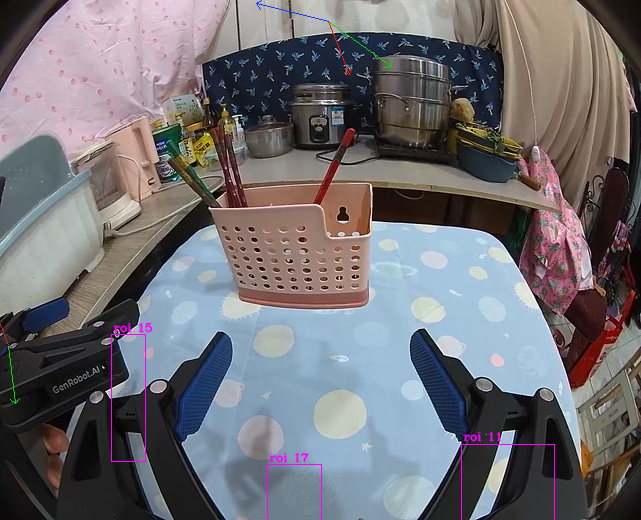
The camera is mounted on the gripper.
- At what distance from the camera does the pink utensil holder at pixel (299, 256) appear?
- 282 mm
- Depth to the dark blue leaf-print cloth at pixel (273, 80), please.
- 900 mm
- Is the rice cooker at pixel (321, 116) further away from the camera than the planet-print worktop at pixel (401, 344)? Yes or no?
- yes
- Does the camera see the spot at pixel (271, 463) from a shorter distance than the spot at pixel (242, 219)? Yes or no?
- yes
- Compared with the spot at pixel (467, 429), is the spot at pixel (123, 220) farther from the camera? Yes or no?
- yes
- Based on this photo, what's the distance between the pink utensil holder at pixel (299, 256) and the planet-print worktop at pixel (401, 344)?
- 158 mm
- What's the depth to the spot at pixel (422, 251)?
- 407 mm
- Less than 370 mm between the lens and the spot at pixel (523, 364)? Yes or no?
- yes
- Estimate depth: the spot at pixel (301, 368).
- 260 mm
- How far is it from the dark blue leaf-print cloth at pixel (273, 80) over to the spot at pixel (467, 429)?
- 1289 mm
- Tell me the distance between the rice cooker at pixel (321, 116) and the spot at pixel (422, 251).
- 642 mm
